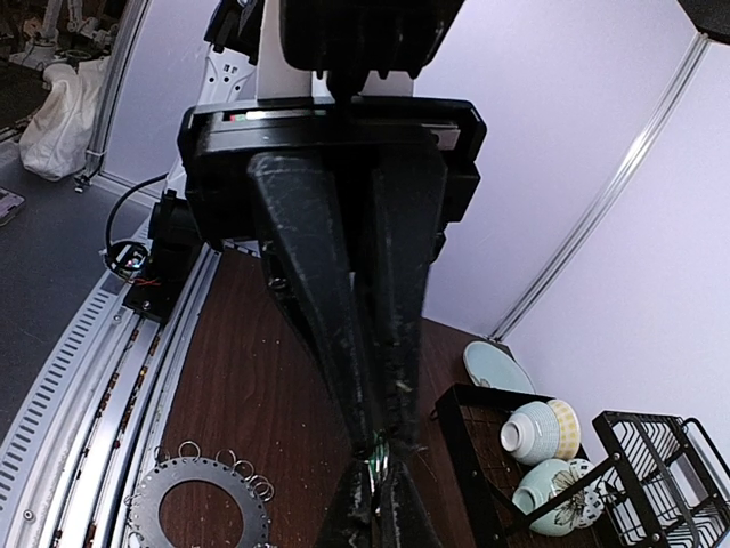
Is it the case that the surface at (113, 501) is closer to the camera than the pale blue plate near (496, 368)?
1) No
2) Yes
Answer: 2)
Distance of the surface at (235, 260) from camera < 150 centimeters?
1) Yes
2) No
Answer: 1)
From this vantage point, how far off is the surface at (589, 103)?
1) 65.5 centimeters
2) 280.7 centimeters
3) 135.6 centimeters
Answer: 1)
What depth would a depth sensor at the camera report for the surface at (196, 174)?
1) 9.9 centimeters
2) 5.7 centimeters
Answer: 1)
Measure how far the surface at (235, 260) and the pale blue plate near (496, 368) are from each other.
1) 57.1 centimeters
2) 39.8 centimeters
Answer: 1)
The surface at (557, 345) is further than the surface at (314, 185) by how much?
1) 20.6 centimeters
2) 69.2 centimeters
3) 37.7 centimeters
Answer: 2)
